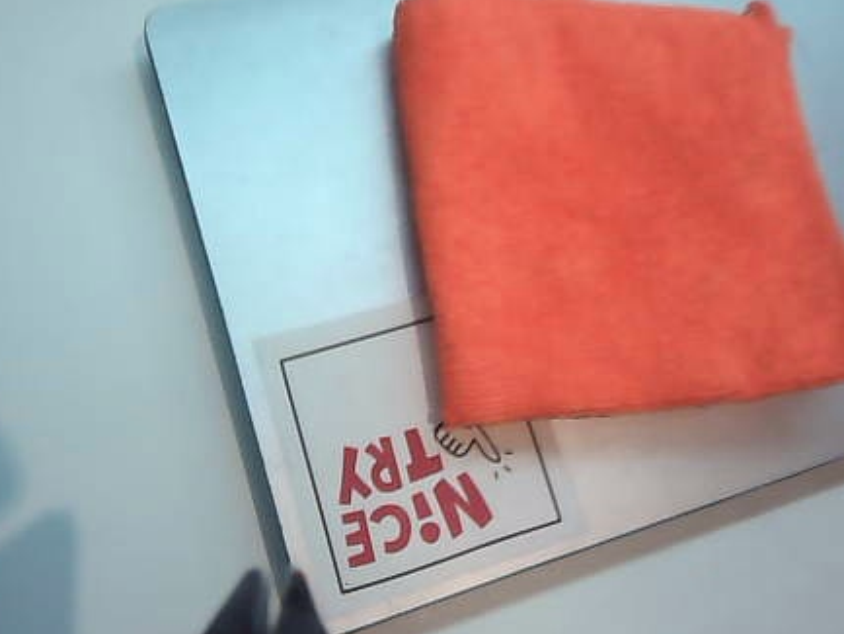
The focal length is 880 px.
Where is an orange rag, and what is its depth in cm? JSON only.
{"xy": [632, 244], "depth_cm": 30.7}
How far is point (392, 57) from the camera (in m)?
0.335
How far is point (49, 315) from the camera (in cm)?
31.0
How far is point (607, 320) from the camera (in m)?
0.295
